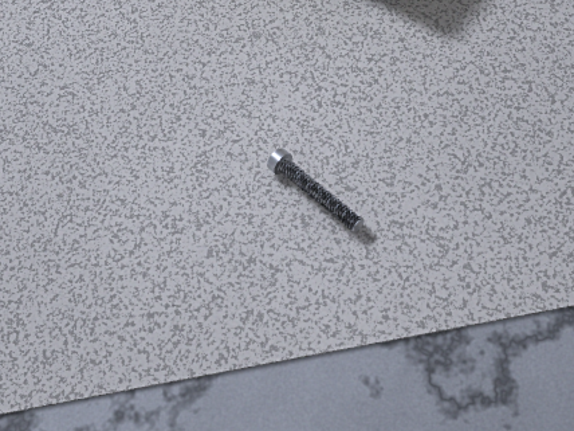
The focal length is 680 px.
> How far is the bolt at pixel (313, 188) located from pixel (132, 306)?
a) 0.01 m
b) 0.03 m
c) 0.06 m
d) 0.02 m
c) 0.06 m
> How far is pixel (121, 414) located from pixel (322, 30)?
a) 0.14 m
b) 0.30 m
a) 0.14 m
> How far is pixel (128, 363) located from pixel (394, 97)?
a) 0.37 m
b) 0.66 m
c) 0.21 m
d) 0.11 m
d) 0.11 m
